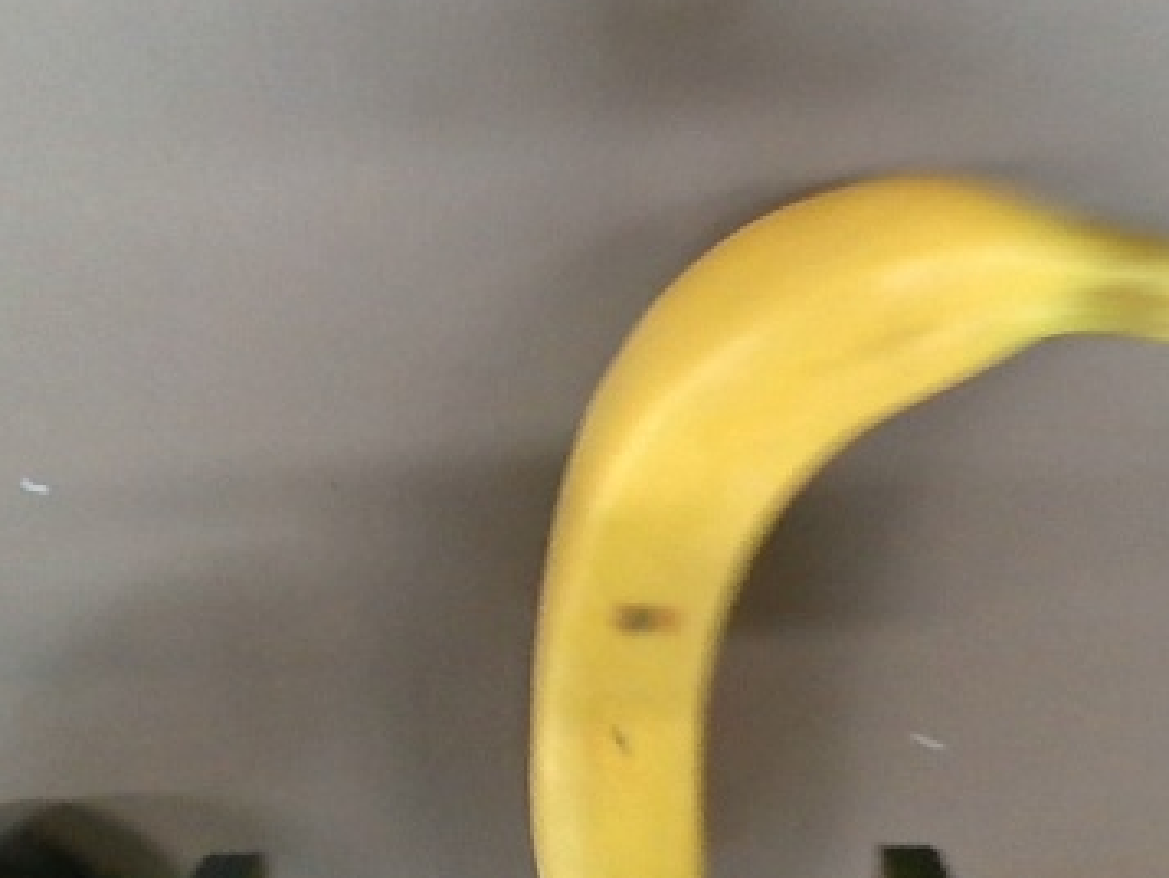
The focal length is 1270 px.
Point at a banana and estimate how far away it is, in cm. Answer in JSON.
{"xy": [869, 296], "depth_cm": 20.5}
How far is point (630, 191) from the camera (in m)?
0.229
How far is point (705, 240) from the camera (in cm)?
23.3
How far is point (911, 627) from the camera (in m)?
0.265
